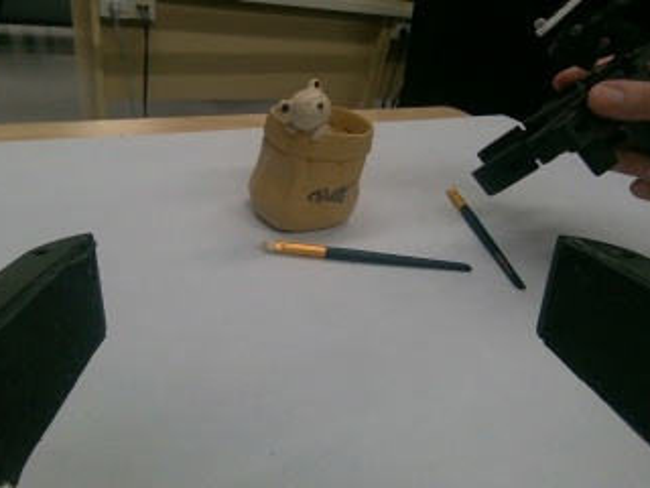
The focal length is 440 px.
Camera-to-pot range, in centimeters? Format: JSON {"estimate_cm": 29.4}
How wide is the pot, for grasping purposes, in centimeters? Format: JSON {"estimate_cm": 7.5}
